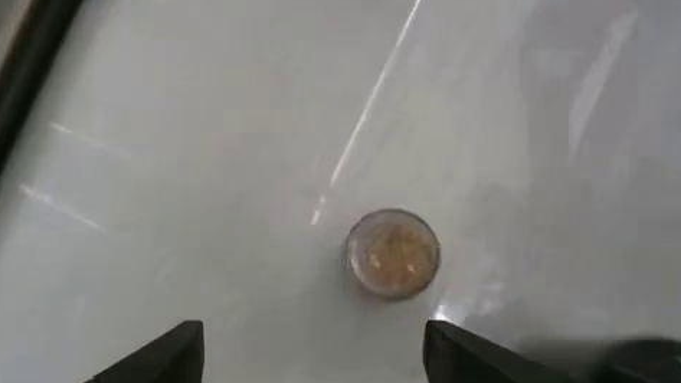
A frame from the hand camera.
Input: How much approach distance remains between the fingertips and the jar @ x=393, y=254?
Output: The jar @ x=393, y=254 is 7.8 cm ahead.
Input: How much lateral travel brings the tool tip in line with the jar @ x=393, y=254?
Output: Roughly 3.7 cm right.
